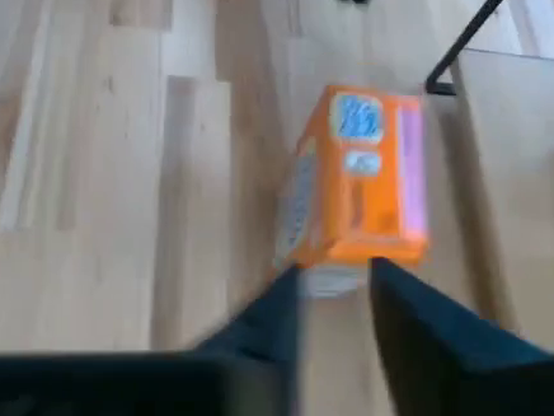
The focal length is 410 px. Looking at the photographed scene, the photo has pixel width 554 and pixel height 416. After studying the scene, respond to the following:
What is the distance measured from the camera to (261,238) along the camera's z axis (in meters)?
0.267

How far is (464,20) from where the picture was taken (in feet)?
1.198

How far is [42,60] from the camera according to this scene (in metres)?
0.288

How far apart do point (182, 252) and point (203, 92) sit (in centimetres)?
11.8

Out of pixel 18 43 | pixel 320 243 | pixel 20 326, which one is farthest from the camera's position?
pixel 18 43

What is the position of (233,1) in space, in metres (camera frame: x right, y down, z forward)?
(-0.035, -0.166, 0.331)

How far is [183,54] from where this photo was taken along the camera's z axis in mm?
307

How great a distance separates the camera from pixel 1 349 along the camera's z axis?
22.6 cm

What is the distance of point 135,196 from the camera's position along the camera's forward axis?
0.868ft

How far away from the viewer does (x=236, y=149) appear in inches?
11.27

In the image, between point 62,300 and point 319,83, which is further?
point 319,83

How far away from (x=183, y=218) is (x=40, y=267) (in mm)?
84

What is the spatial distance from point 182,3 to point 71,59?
0.308ft

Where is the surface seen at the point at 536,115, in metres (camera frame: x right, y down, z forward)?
(0.184, -0.066, 0.278)

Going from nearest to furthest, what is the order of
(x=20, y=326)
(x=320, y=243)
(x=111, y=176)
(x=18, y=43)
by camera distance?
(x=320, y=243)
(x=20, y=326)
(x=111, y=176)
(x=18, y=43)

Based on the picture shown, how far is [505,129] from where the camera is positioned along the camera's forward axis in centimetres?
27.0

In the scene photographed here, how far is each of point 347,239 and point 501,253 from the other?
0.496 ft

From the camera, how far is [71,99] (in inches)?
11.06

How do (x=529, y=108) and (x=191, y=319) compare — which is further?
(x=529, y=108)

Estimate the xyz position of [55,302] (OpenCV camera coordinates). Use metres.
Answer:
(-0.124, 0.053, 0.238)

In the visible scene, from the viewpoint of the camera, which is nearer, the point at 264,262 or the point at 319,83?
the point at 264,262

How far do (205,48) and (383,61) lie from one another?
143mm

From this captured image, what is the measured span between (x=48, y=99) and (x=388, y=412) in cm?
29.3
